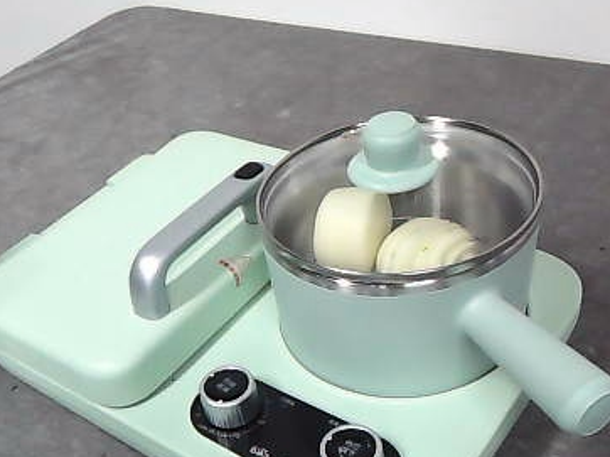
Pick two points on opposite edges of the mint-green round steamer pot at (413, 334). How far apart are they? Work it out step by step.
Real size ≈ 14.6 cm
Edge pixels: (289, 345), (533, 256)
Apparent size = sqrt((533 - 289)^2 + (345 - 256)^2) = 260 px
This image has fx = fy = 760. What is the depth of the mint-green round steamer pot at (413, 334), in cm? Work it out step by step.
Distance = focal length * real size / apparent size = 760 * 14.6 / 260 = 42.7 cm
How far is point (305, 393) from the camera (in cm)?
45.1
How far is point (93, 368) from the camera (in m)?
0.452
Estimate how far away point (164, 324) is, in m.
0.465
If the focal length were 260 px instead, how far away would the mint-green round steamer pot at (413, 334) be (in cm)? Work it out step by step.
Distance = focal length * real size / apparent size = 260 * 14.6 / 260 = 14.6 cm
